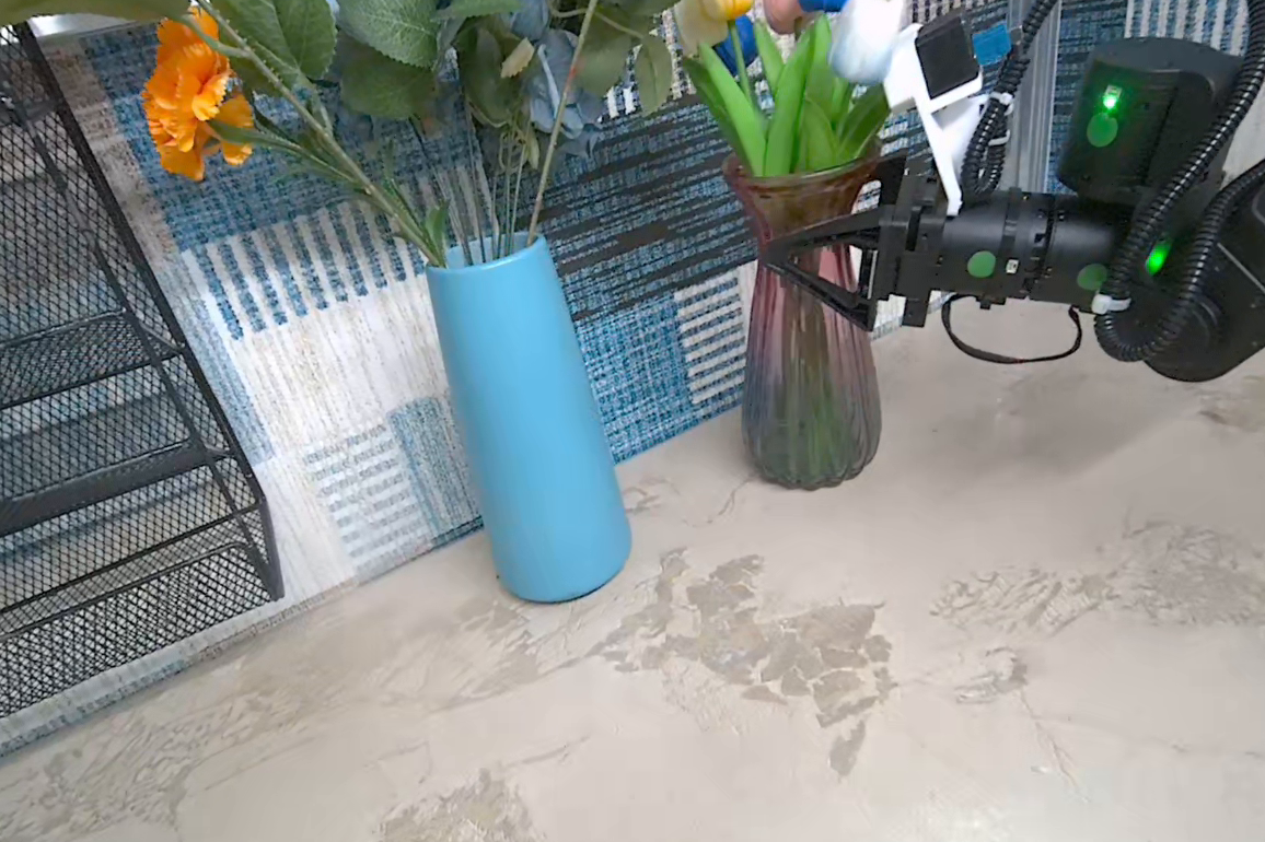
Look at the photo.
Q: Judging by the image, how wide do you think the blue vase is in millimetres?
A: 84 mm
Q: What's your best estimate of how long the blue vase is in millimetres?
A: 209 mm
